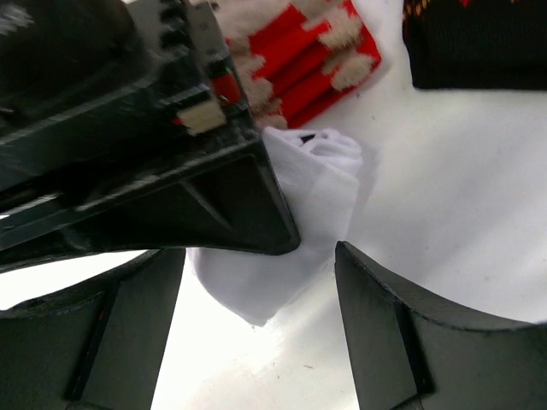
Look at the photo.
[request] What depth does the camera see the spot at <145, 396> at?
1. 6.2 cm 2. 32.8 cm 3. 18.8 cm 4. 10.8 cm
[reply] 4.
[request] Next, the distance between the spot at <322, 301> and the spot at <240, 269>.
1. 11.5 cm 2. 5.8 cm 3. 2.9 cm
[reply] 2.
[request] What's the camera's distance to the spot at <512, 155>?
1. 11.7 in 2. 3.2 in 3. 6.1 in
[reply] 3.
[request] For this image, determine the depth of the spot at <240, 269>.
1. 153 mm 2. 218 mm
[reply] 1.
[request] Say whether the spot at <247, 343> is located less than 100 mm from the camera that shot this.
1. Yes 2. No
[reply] 2.
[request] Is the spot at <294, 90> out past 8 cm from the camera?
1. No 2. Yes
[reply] 2.
